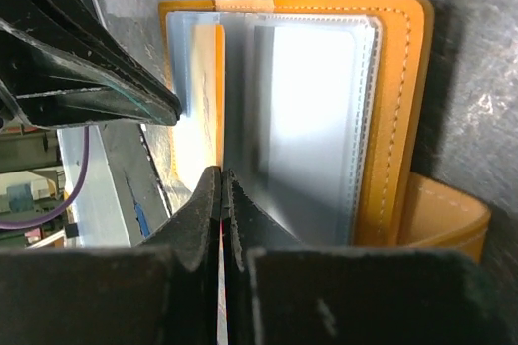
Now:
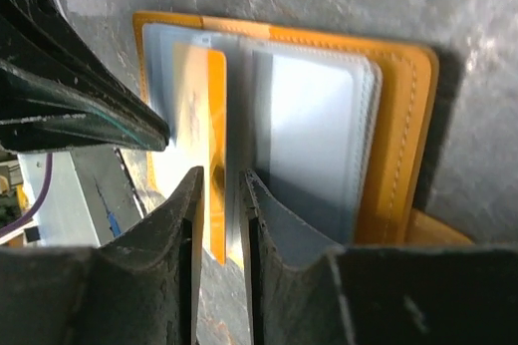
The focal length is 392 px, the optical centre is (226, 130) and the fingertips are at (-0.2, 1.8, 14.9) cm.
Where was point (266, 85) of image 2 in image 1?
[268, 62]
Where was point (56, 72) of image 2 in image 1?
[71, 45]
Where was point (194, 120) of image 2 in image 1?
[206, 100]
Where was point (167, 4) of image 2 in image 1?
out of view
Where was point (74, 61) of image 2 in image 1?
[88, 37]
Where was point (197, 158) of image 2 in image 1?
[209, 139]
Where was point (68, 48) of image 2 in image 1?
[82, 25]
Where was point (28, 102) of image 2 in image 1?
[50, 78]
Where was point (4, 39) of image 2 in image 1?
[23, 13]
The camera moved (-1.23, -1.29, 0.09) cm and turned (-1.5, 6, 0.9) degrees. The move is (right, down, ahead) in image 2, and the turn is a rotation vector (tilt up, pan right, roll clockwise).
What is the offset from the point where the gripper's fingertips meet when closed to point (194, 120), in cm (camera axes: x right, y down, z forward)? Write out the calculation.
In image 1: (206, 100)
Lens distortion: small
Corrected for the turn = (206, 100) rotated by (1.5, -6, -0.9) degrees = (164, 90)
Parallax in x = 164 − 194 = -30 px
Pixels from centre = 164 − 226 = -62 px
Depth = (focal length × move right − pixels from centre × move ahead) / parallax = (392 × (-1.23) − (-62) × 0.09) / (-30) = (-482.16 − (-5.58)) / (-30) = -476.58 / (-30) = 15.9 cm
Right of the camera = (x − centre x) × depth / focal length = (194 − 226) × 15.9 / 392 = -1.3 cm
Down from the camera = (y − centre y) × depth / focal length = (120 − 130) × 15.9 / 392 = -0.4 cm
From the fingertips = (right, down, depth) − fingertips = (-1.3, -0.4, 15.9) − (-0.2, 1.8, 14.9) = (-1.1, -2.2, 1.0) cm
Between the fingers? no
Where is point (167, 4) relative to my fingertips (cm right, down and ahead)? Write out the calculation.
In image 1: out of view, so can't triangulate
Depth ≈ 19.8 cm
Right of the camera = (x − centre x) × depth / focal length = (167 − 226) × 19.8 / 392 = -3.0 cm
Down from the camera = (y − centre y) × depth / focal length = (4 − 130) × 19.8 / 392 = -6.4 cm
From the fingertips = (right, down, depth) − fingertips = (-3.0, -6.4, 19.8) − (-0.2, 1.8, 14.9) = (-2.8, -8.2, 4.9) cm
Between the fingers? no
